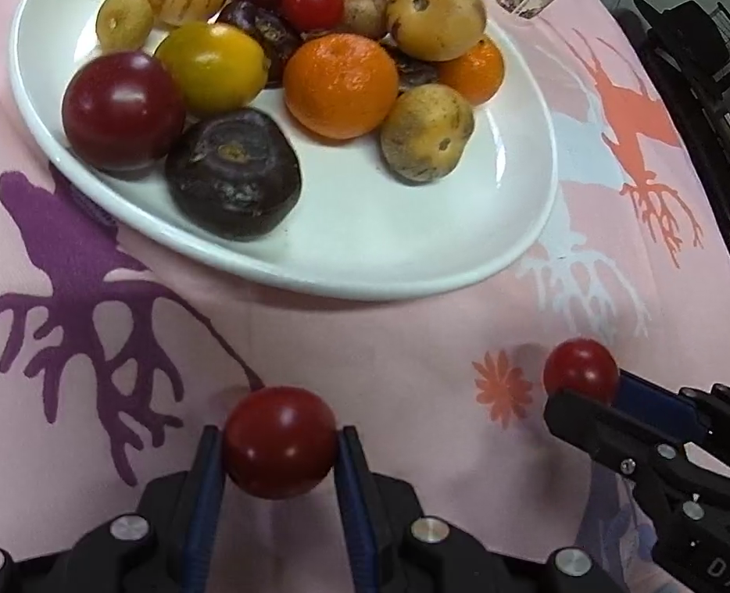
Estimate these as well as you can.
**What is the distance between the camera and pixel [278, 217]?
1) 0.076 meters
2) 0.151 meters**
2

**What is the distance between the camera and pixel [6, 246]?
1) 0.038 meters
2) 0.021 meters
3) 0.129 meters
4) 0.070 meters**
3

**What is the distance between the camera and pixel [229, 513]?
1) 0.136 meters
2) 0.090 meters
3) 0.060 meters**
1

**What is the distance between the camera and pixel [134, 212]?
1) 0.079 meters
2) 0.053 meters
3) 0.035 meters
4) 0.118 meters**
4

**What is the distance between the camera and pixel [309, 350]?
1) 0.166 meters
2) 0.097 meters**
1

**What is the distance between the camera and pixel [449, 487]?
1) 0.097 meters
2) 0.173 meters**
2

